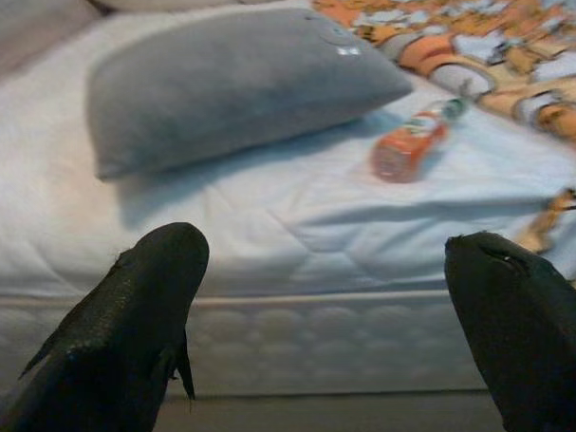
Pixel x=489, y=181 or pixel x=57, y=158, which one's closer? Tell me briefly.
The nearer one is pixel x=489, y=181.

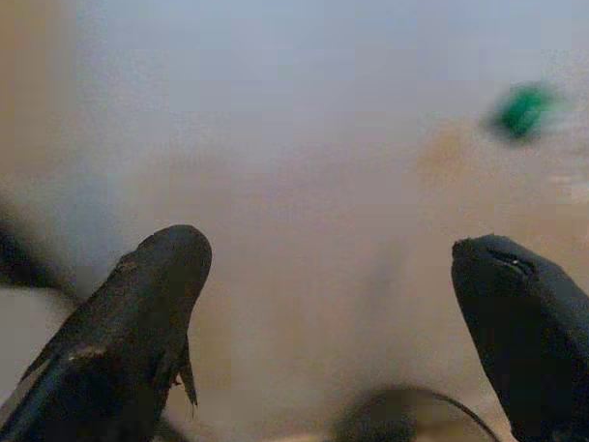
Pixel x=234, y=11 or pixel x=556, y=303, which one's closer? Tell me briefly.
The nearer one is pixel x=556, y=303.

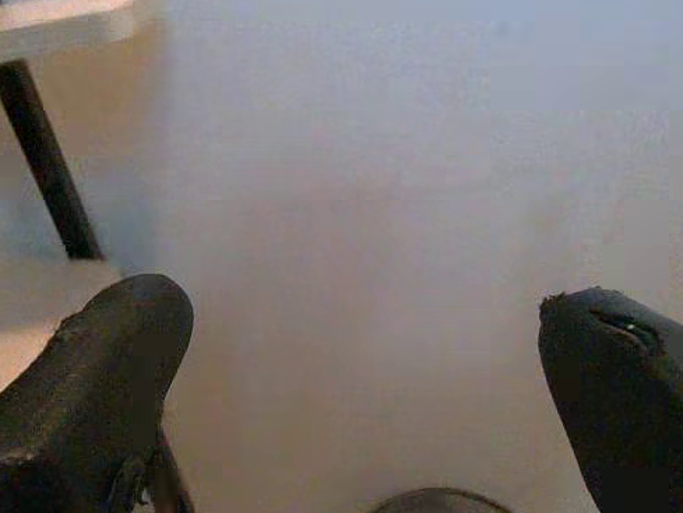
Pixel x=560, y=222 or pixel x=215, y=20, which one's closer? Tell me briefly.
The nearer one is pixel x=215, y=20.

